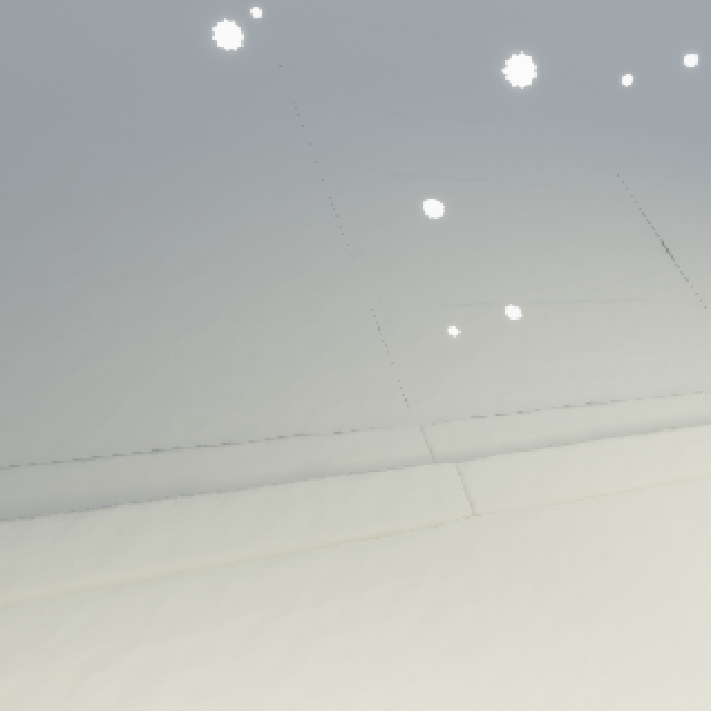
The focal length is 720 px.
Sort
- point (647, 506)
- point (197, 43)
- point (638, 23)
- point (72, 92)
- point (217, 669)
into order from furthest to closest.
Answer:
point (638, 23)
point (197, 43)
point (72, 92)
point (647, 506)
point (217, 669)

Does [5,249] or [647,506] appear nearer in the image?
[647,506]

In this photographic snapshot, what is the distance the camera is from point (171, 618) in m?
3.02

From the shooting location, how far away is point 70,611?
9.72 ft

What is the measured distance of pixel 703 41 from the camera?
378 inches

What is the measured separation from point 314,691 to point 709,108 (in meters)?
8.18

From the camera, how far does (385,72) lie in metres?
6.87

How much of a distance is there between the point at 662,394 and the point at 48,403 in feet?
13.1

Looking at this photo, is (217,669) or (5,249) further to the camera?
(5,249)

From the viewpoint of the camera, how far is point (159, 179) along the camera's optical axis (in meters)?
5.16

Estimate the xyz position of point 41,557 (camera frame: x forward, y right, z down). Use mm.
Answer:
(3040, -1270, 849)

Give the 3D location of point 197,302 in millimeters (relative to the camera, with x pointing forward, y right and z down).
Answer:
(4548, -927, -289)

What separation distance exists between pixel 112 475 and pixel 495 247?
132 inches

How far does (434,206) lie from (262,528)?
106 inches

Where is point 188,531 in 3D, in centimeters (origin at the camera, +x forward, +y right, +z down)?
(325, -73, 80)

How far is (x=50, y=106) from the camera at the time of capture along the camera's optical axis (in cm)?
539

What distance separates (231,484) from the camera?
3700 mm

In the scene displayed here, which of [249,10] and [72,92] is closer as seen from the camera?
[72,92]

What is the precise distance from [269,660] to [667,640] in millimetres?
2041

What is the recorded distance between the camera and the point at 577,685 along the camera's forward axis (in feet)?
10.4

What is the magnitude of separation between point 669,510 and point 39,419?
3487 millimetres

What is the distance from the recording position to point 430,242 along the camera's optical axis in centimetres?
545

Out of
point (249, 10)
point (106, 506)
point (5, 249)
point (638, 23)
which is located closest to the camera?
point (106, 506)
